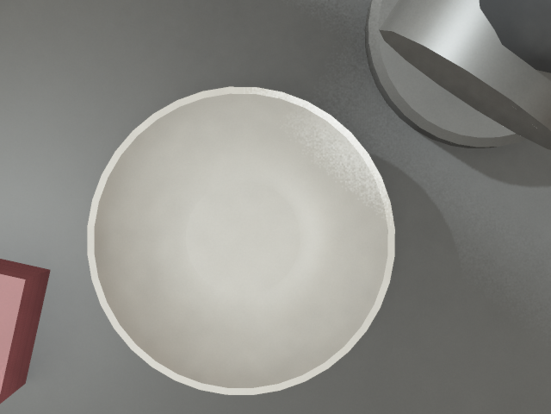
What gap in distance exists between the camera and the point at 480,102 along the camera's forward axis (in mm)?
524

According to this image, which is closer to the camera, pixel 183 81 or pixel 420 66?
pixel 420 66

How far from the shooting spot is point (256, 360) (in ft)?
2.162

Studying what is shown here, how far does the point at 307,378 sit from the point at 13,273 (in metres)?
0.134

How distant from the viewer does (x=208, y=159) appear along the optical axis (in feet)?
2.203

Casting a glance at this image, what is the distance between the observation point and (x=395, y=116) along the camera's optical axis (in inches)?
26.69

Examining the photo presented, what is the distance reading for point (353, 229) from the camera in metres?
0.664

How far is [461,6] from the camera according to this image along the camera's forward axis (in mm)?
481

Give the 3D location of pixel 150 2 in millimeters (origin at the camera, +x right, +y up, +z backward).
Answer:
(-58, 94, -677)

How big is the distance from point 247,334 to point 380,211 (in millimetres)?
85

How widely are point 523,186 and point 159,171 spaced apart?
0.549 ft

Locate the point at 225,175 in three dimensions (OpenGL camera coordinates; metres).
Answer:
(-0.023, 0.014, -0.674)

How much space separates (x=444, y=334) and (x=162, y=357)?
13.3 cm

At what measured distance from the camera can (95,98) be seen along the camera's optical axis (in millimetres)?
678

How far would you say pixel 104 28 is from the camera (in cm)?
67.7

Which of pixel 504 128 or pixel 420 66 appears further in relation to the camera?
pixel 504 128

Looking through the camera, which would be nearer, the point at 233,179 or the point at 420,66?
the point at 420,66

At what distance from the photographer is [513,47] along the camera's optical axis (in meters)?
0.467

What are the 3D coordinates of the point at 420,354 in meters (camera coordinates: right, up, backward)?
(0.067, -0.068, -0.680)

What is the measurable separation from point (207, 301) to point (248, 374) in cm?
4.3

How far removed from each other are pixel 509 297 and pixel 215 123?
158 mm
